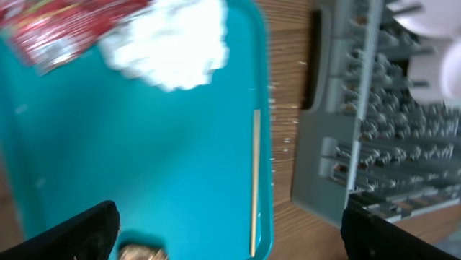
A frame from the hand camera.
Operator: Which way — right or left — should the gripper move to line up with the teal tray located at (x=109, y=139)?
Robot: left
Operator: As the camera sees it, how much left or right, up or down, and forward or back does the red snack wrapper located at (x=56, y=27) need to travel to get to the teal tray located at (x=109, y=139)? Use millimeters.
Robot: 24 mm to the right, 108 mm down, 52 mm forward
